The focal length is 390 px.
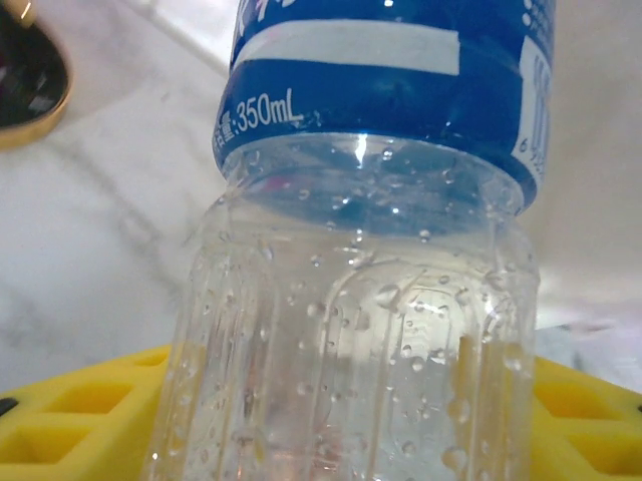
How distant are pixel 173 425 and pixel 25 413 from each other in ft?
0.075

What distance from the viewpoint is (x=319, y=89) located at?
64mm

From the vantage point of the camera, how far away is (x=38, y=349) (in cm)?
24.6

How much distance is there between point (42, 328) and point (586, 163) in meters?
0.439

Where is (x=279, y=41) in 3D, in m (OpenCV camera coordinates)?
(-0.007, -0.035, 0.069)

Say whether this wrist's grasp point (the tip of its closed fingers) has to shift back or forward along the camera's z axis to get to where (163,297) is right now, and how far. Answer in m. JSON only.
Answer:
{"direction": "forward", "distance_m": 0.212}

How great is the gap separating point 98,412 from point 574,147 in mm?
399

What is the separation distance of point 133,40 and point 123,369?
1.407 feet

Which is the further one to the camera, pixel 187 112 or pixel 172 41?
pixel 172 41

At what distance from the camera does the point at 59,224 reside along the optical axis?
285 millimetres

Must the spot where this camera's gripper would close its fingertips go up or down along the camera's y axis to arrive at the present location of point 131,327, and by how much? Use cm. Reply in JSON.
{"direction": "down", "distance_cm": 3.5}

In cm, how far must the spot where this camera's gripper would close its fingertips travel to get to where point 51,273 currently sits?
25.5

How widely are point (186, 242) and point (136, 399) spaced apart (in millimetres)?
290

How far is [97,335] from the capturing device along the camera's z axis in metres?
0.269

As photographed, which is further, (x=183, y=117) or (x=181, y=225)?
(x=183, y=117)

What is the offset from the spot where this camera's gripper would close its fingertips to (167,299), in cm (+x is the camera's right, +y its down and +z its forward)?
(-12.1, 1.8, 21.4)

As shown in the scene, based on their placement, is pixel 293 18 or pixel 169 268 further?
pixel 169 268

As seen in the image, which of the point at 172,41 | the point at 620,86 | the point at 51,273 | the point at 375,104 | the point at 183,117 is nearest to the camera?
the point at 375,104

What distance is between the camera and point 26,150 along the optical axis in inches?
11.53

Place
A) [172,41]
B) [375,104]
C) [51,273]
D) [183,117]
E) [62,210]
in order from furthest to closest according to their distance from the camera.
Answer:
[172,41] → [183,117] → [62,210] → [51,273] → [375,104]

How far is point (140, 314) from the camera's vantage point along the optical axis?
0.958 ft

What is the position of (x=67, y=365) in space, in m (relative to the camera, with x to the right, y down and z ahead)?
(-0.163, 0.082, 0.252)

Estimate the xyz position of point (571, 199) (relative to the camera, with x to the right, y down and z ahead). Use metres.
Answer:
(0.226, -0.035, 0.349)

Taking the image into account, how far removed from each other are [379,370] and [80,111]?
37.2cm

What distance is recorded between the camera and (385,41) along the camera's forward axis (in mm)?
62

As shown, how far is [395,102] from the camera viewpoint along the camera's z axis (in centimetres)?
6.1

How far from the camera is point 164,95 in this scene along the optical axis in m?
0.395
